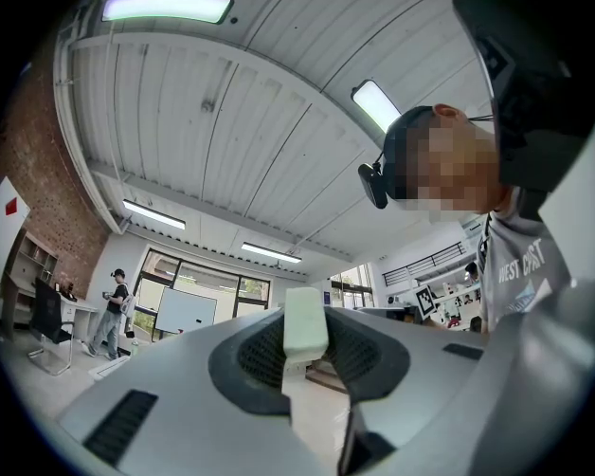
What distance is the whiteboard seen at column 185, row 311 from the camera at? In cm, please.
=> 237
